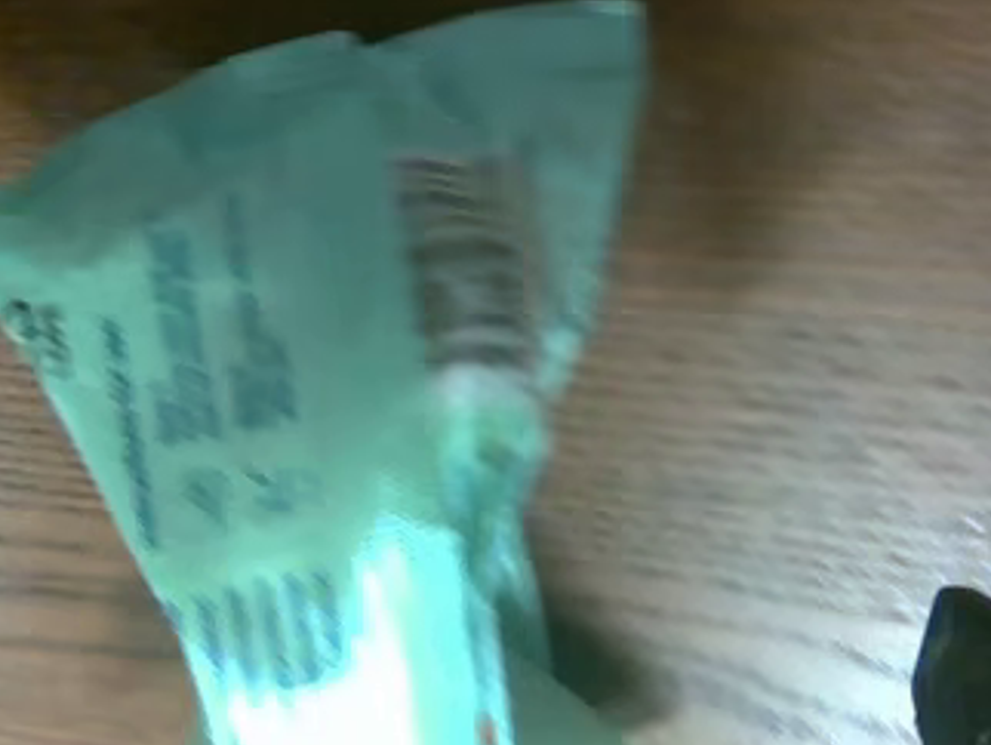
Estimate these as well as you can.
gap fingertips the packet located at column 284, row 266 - 0.04 m
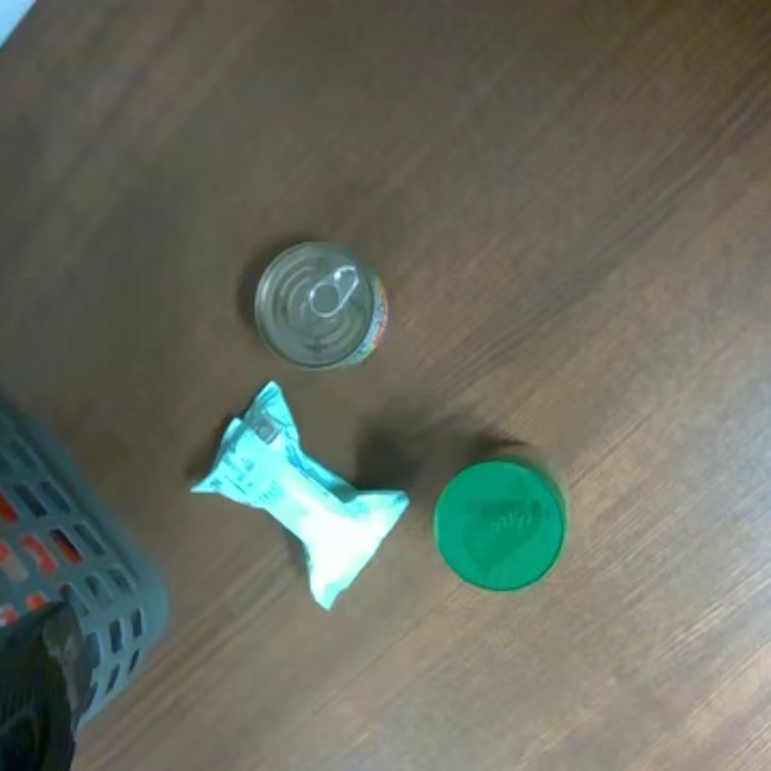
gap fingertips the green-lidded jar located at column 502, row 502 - 0.25 m
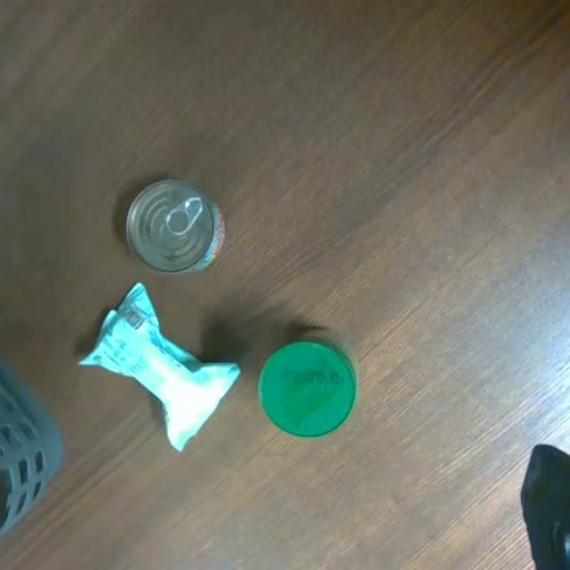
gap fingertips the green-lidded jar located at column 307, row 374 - 0.25 m
